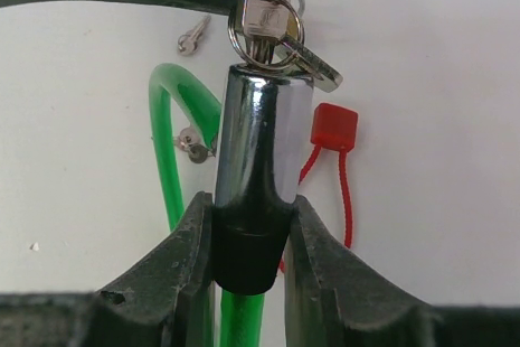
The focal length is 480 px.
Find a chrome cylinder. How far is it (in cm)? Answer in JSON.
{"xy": [267, 101], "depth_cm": 11.0}
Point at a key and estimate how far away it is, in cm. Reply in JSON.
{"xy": [188, 39], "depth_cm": 39.4}
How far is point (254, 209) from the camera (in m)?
0.12
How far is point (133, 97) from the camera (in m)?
0.37
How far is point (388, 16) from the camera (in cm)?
46.2
